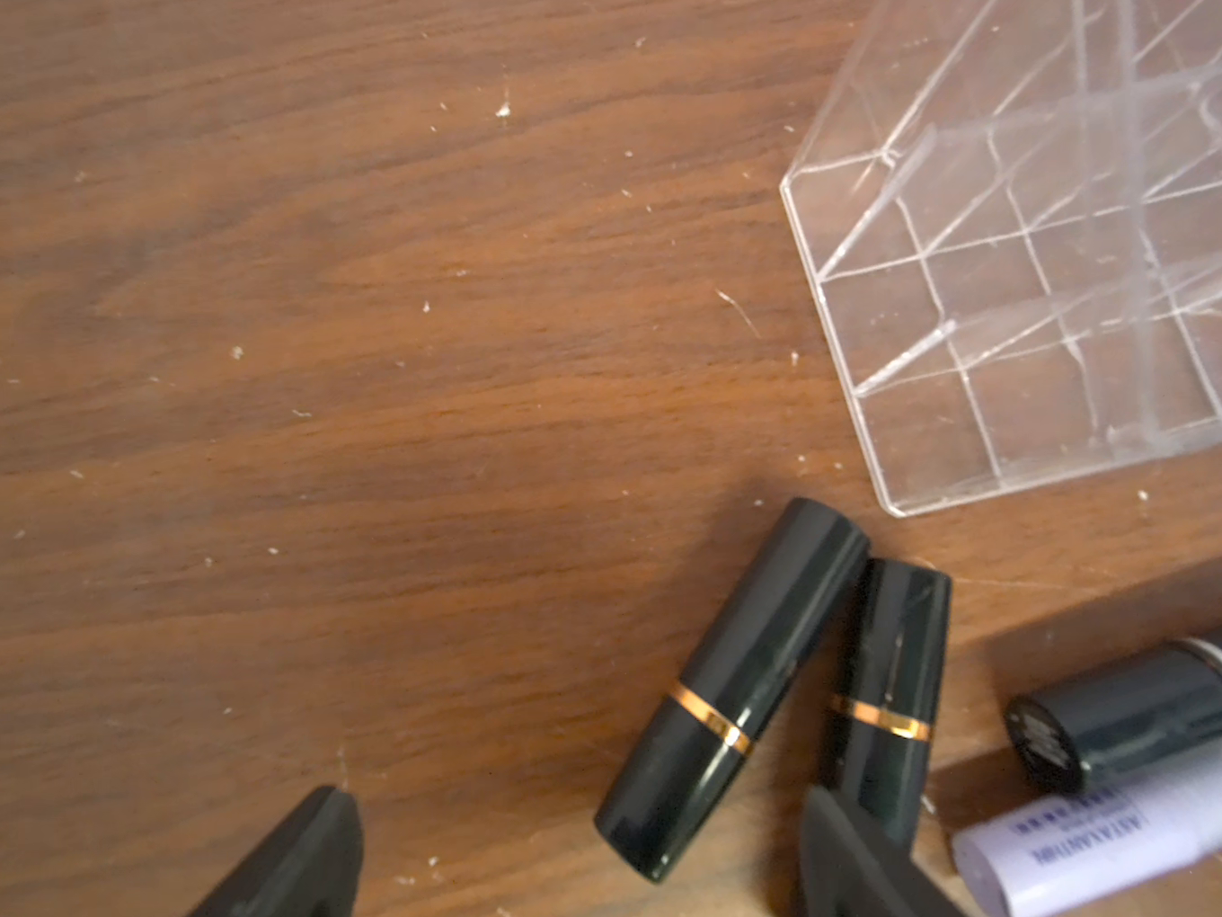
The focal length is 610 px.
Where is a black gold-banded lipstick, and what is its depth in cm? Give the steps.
Position in the image: (724, 698)
Endpoints: (622, 857), (840, 514)
Size in the image = √((840 − 622)² + (857 − 514)²) = 406 px
Physical size ≈ 8.1 cm
Distance = focal length × physical size / size in the image = 610 × 8.1 / 406 = 12.2 cm
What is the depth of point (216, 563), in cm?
14.5
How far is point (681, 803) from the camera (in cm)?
12.2
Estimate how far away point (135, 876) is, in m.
0.132
